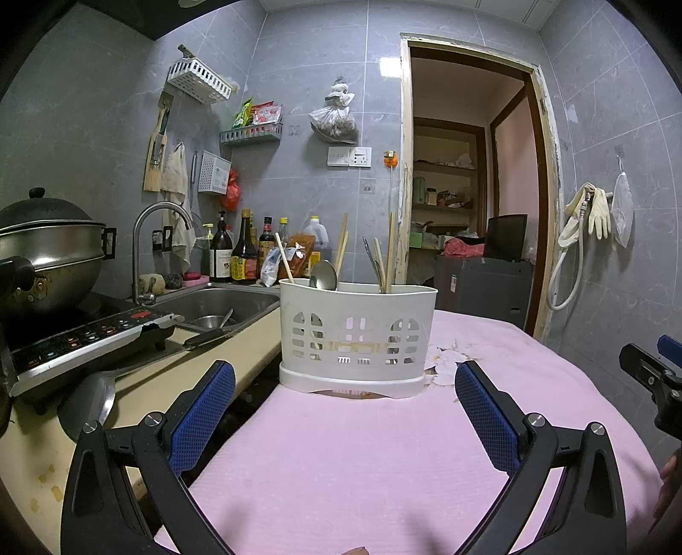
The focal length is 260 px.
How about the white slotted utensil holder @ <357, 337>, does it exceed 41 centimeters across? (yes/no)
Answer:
no
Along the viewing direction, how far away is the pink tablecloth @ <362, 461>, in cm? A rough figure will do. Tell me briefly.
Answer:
The distance between the lens and the pink tablecloth @ <362, 461> is 19 centimeters.
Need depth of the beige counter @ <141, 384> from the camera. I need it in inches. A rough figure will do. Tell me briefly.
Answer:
In this image, the depth of the beige counter @ <141, 384> is roughly 9 inches.
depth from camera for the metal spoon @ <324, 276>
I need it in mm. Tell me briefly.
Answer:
The metal spoon @ <324, 276> sits 326 millimeters from the camera.
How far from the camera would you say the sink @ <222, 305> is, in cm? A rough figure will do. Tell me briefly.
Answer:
From where the picture was taken, the sink @ <222, 305> is about 82 centimeters away.
